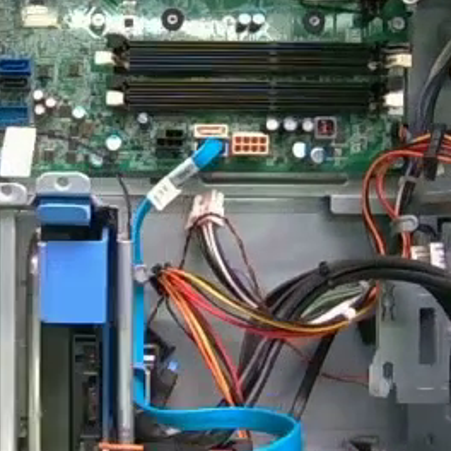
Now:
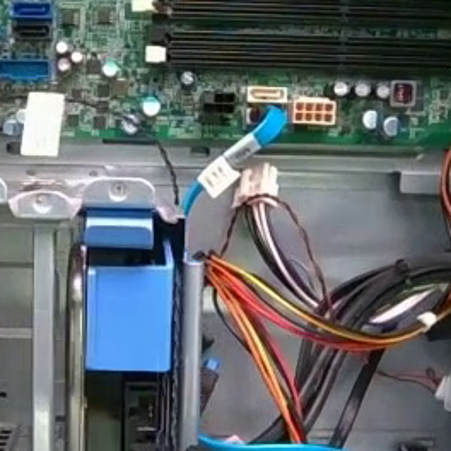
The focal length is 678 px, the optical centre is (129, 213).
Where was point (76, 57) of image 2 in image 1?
[49, 103]
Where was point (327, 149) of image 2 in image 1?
[265, 177]
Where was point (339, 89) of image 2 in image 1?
[270, 125]
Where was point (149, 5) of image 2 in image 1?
[109, 59]
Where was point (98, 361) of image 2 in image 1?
[48, 316]
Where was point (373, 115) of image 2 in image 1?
[301, 146]
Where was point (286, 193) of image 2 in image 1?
[229, 214]
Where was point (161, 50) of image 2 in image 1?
[119, 94]
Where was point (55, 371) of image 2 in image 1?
[17, 328]
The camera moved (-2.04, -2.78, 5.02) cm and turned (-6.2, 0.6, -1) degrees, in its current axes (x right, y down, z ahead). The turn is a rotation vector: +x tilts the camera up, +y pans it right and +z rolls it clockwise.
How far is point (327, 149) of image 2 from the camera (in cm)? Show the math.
Same point in image 1: (265, 177)
Lens distortion: small
Corrected for the turn = (265, 177) rotated by (6.2, -0.6, 1) degrees = (260, 105)
Disparity in x = 260 - 327 = -67 px
Pixels from centre = 260 - 129 = 131 px
Depth = (focal length * move right - pixels from centre * move ahead) / disparity = (678 * (-2.04) - 131 * 5.02) / (-67) = (-1383.12 - 657.62) / (-67) = -2040.74 / (-67) = 30.5 cm
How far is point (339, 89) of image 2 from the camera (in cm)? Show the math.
Same point in image 1: (270, 125)
Lens distortion: small
Corrected for the turn = (270, 125) rotated by (6.2, -0.6, 1) degrees = (268, 52)
Disparity in x = 268 - 339 = -71 px
Pixels from centre = 268 - 129 = 139 px
Depth = (focal length * move right - pixels from centre * move ahead) / disparity = (678 * (-2.04) - 139 * 5.02) / (-71) = (-1383.12 - 697.78) / (-71) = -2080.9 / (-71) = 29.3 cm
